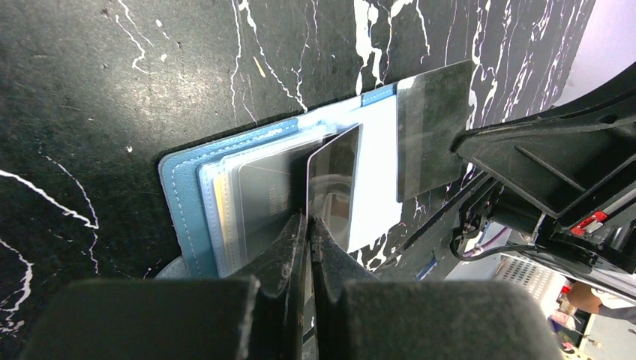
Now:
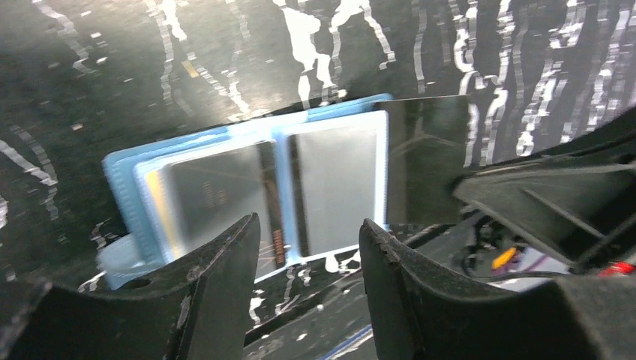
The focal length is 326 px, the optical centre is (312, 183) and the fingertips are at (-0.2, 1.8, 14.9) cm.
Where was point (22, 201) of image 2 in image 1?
[58, 256]
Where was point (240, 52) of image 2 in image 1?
[309, 46]
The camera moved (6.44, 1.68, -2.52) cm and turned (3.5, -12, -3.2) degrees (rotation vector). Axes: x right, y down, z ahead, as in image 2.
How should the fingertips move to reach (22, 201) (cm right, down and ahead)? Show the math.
In image 1: (58, 256)
Lens distortion: small
Corrected for the turn = (58, 256) rotated by (-3.5, 12, 3.2) degrees = (148, 256)
Parallax in x = 148 − 22 = 126 px
Pixels from centre = 148 − 312 = -164 px
Depth = (focal length × move right − pixels from centre × move ahead) ÷ parallax = (326 × 6.44 − (-164) × (-2.52)) ÷ 126 = (2099.44 − 413.28) ÷ 126 = 1686.16 ÷ 126 = 13.4 cm
Right of the camera ≈ -12.1 cm
Down from the camera ≈ 0.8 cm
From the fingertips = (right, down, depth) − fingertips = (-12.1, 0.8, 13.4) − (-0.2, 1.8, 14.9) = (-11.9, -1.0, -1.5) cm
Would the fingertips close on that exact spot? no
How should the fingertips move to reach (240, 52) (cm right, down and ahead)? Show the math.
In image 1: (309, 46)
Lens distortion: small
Corrected for the turn = (309, 46) rotated by (-3.5, 12, 3.2) degrees = (385, 68)
Parallax in x = 385 − 240 = 145 px
Pixels from centre = 385 − 312 = 73 px
Depth = (focal length × move right − pixels from centre × move ahead) ÷ parallax = (326 × 6.44 − 73 × (-2.52)) ÷ 145 = (2099.44 − (-183.96)) ÷ 145 = 2283.4 ÷ 145 = 15.7 cm
Right of the camera = (x − centre x) × depth ÷ focal length = (240 − 312) × 15.7 ÷ 326 = -3.5 cm
Down from the camera = (y − centre y) × depth ÷ focal length = (52 − 183) × 15.7 ÷ 326 = -6.3 cm
From the fingertips = (right, down, depth) − fingertips = (-3.5, -6.3, 15.7) − (-0.2, 1.8, 14.9) = (-3.3, -8.1, 0.8) cm
Would the fingertips close on that exact spot? no
